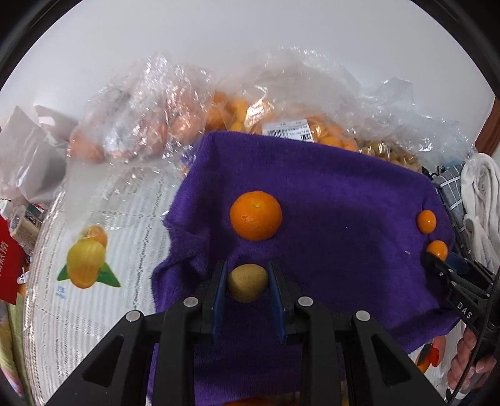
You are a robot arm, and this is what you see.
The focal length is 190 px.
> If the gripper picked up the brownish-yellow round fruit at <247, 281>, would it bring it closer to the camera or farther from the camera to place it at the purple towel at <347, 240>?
Farther
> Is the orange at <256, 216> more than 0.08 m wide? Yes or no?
No
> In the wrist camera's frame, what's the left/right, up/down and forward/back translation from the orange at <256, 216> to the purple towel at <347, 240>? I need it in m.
Right: 0.088 m, down: 0.022 m, forward: 0.026 m
